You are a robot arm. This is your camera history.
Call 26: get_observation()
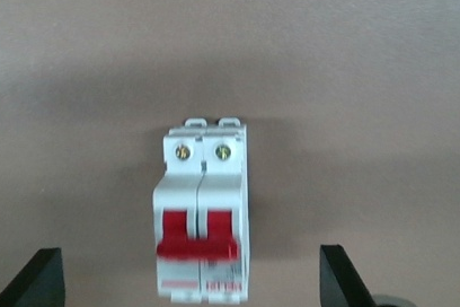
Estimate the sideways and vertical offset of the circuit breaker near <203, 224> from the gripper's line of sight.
0.2in right, then 0.3in up.
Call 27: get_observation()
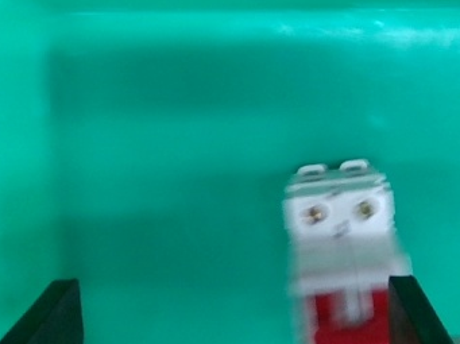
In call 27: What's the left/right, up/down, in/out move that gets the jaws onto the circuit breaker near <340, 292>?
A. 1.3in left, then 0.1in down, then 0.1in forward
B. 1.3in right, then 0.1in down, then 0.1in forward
B
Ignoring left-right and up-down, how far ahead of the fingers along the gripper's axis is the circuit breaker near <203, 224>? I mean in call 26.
0.5in.
